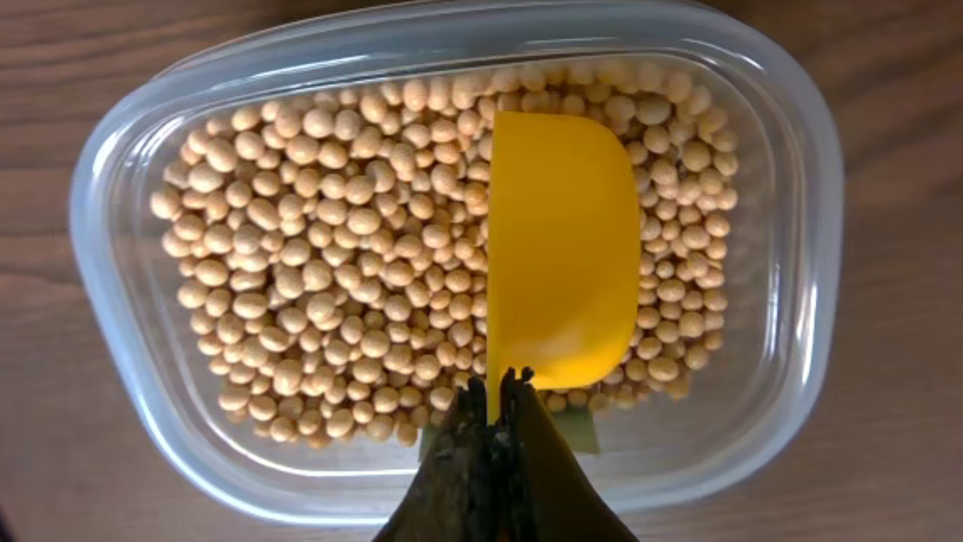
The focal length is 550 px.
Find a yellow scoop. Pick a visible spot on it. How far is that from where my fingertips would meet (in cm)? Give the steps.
Where the fingertips would meet: at (478, 436), depth ≈ 9.5 cm
Yellow scoop: at (561, 186), depth ≈ 11.1 cm
Forward = object depth − fingertip depth = 11.1 − 9.5 = 1.6 cm
Right of the fingertips ≈ 1.7 cm
Down from the fingertips ≈ -4.5 cm
Distance = √(forward² + right² + down²) = √(1.6² + 1.7² + (-4.5)²) = 5.1 cm
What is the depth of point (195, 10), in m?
0.168
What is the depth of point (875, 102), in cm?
16.9
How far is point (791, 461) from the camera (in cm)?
22.0
